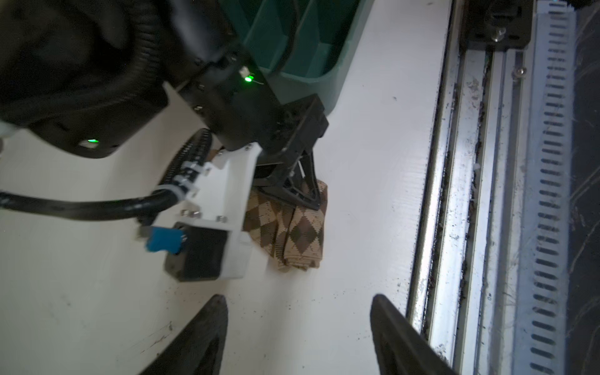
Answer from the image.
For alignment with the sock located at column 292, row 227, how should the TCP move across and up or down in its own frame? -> 5 millimetres left, 44 millimetres down
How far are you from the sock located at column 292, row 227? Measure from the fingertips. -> approx 123 millimetres
